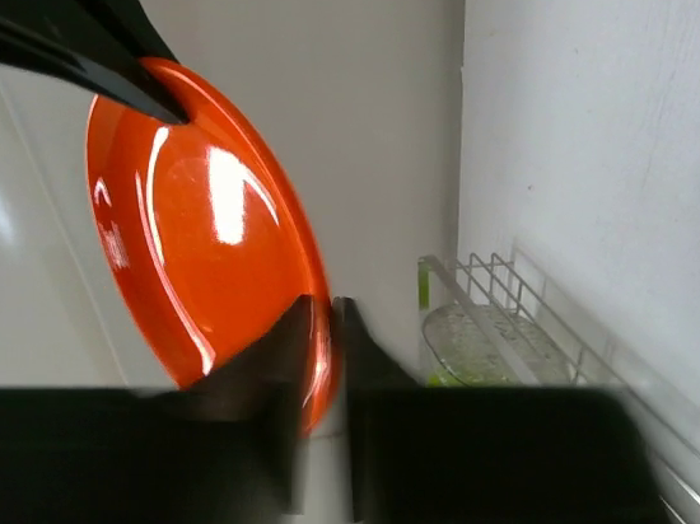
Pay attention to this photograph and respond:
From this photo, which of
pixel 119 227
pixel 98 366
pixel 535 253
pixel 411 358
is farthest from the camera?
pixel 98 366

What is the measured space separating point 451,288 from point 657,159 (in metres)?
0.238

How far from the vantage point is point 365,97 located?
2.055 ft

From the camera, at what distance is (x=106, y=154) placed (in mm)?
208

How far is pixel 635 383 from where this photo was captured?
432 mm

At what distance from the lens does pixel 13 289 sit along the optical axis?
64.5 cm

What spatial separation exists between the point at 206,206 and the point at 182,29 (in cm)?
43.2

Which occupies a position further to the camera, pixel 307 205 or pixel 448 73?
pixel 307 205

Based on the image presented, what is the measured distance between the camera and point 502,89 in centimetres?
54.1

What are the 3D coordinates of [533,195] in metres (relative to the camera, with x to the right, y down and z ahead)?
(0.194, -0.071, 0.526)

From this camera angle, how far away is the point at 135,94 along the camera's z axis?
0.153m

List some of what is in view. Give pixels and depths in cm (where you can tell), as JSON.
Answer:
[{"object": "orange-red plate", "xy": [200, 271], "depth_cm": 22.0}, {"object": "clear plate", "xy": [491, 341]}]

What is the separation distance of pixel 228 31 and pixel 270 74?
0.066m

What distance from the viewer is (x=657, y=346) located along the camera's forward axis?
39.8 cm

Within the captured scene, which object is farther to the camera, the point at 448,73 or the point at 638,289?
the point at 448,73

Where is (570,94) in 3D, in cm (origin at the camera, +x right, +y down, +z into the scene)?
(19.4, -14.7, 43.5)

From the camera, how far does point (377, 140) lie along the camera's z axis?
0.661 metres

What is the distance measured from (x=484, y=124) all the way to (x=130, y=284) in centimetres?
48.2
